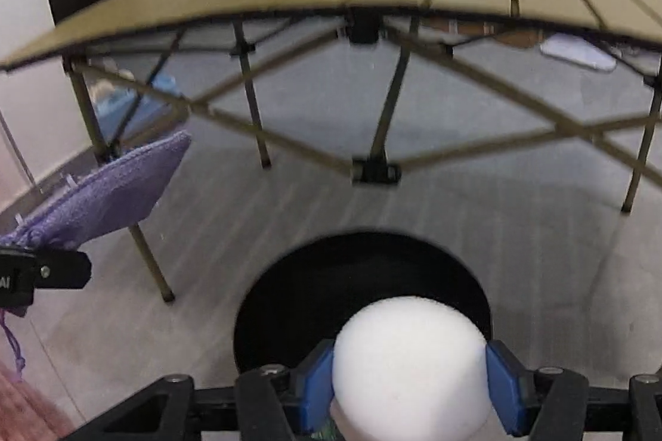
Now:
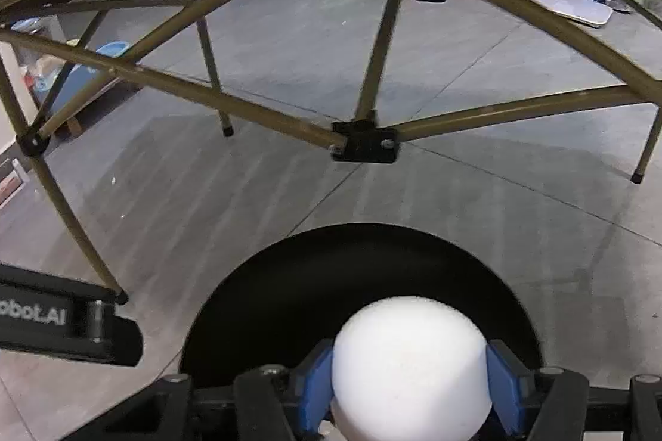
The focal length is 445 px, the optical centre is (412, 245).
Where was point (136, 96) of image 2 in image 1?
[186, 126]
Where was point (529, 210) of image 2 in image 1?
[525, 236]
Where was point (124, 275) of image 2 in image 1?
[173, 279]
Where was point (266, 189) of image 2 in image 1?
[299, 214]
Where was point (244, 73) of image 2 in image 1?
[281, 112]
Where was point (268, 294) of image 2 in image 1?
[302, 278]
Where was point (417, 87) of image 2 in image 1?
[434, 130]
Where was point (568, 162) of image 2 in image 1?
[564, 196]
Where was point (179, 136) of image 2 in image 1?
[222, 166]
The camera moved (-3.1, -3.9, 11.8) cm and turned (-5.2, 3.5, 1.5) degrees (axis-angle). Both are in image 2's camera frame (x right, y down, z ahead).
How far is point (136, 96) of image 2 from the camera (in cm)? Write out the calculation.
Match in image 1: (186, 126)
Lens distortion: too large to triangulate
Depth by eye ~ 100.5 cm
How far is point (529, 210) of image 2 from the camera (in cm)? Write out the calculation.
Match in image 1: (525, 236)
Lens distortion: small
Without the rotation = (525, 236) rotated by (5.2, -3.5, -1.5) degrees = (496, 193)
Disparity in x = 496 - 529 = -33 px
Pixels from centre = 496 - 412 = 84 px
Depth = (focal length * move right - pixels from centre * move ahead) / disparity = (445 * (-3.1) - 84 * 11.8) / (-33) = (-1379.5 - 991.2) / (-33) = -2370.7 / (-33) = 71.8 cm
